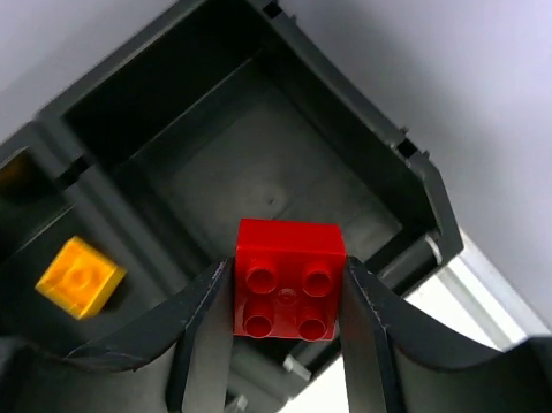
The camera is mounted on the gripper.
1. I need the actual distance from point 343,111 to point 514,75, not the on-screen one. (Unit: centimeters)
7.7 centimeters
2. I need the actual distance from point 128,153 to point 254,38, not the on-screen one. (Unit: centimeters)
10.3 centimeters
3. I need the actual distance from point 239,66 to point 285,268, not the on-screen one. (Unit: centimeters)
19.1 centimeters
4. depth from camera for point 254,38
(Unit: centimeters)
25.1 centimeters
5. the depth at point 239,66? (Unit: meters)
0.286 meters
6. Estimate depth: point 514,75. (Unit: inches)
6.0 inches
